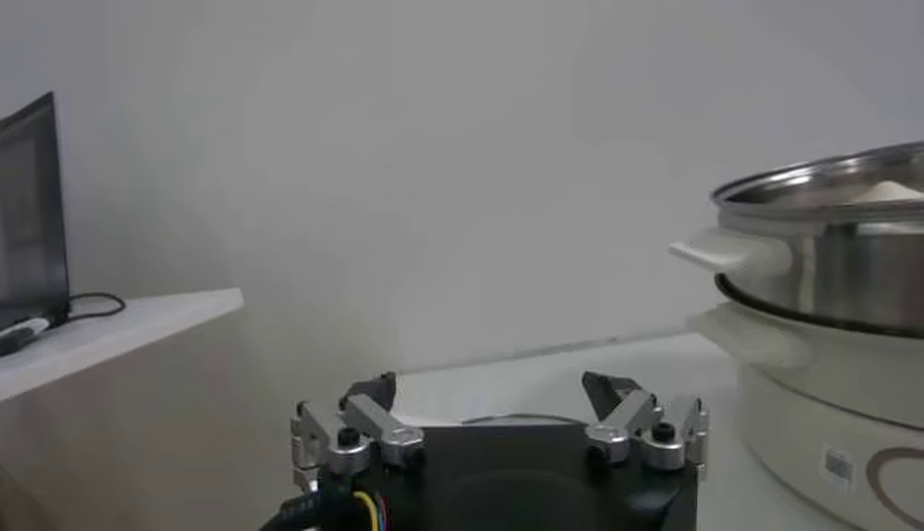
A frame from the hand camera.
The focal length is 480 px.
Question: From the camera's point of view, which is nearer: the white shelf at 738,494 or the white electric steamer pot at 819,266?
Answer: white electric steamer pot

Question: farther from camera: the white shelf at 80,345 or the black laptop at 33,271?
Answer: black laptop

